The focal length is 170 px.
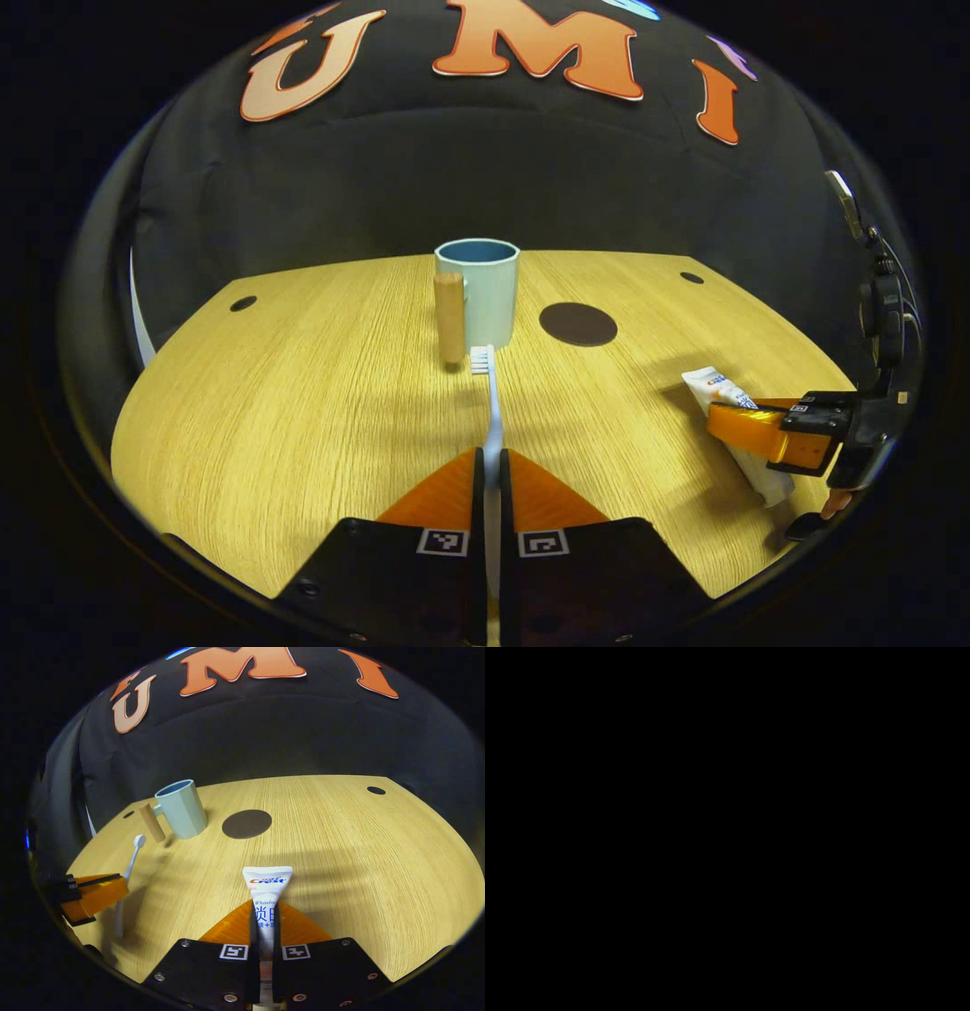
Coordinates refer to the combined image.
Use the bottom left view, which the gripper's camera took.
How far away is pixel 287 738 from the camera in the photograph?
0.357 metres

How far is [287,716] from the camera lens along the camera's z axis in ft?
1.010

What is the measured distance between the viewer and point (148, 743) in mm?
418

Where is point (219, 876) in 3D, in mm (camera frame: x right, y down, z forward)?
(-31, 69, 201)

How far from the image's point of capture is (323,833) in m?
0.225

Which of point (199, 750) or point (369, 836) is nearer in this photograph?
point (369, 836)

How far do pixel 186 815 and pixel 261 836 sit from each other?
5.20 inches

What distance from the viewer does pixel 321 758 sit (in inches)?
14.79

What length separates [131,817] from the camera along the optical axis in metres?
0.466

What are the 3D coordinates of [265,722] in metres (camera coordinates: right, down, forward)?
(0.046, -0.318, 0.333)

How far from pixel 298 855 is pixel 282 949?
15.6 cm

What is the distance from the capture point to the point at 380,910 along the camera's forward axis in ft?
0.331

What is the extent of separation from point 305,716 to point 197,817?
0.383 meters

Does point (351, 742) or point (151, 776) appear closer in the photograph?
point (351, 742)

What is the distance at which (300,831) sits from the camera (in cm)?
24.0

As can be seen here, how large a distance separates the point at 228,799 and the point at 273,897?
308 mm

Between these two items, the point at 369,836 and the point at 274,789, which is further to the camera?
the point at 274,789
